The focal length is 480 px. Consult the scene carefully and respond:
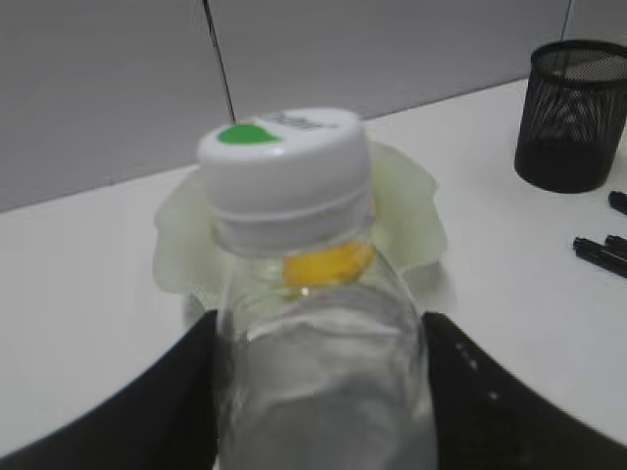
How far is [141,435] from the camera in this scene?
0.068m

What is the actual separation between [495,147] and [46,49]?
0.411 meters

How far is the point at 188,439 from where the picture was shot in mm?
84

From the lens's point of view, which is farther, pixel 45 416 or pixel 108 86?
pixel 108 86

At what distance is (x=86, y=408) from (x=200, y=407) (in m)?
0.263

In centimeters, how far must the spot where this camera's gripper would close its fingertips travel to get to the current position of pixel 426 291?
24.1

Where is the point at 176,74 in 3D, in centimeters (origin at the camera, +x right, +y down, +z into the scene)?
(-12.7, -13.2, 44.9)

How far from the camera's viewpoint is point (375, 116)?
546 mm

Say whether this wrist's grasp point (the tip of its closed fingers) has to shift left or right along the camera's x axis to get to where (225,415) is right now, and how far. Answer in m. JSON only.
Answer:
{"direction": "left", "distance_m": 0.022}

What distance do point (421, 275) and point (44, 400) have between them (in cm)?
27.0

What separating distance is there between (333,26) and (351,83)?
0.209ft

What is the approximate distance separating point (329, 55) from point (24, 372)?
14.84 inches

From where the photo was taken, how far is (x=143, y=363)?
0.329 m

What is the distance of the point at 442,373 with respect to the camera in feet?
0.320

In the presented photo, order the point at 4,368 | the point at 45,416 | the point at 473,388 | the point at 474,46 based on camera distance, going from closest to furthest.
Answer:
the point at 473,388 → the point at 45,416 → the point at 4,368 → the point at 474,46

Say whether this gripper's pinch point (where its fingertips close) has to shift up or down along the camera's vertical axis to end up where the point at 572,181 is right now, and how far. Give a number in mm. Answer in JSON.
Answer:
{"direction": "up", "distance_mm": 65}

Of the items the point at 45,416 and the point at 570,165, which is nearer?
the point at 45,416

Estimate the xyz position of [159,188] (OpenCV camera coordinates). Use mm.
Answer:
(-155, -29, 486)

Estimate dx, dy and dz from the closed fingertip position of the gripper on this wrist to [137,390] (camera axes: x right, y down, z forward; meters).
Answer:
(-0.032, -0.006, -0.039)

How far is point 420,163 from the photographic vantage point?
18.40 inches

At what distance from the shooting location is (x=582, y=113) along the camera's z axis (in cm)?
36.6

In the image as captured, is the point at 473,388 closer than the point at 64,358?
Yes

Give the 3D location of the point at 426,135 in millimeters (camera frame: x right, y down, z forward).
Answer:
(118, -85, 504)

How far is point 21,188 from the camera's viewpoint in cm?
47.3

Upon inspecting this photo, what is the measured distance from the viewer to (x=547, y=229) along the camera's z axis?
380mm

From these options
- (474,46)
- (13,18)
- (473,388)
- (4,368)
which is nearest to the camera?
(473,388)

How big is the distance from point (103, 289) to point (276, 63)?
0.261 metres
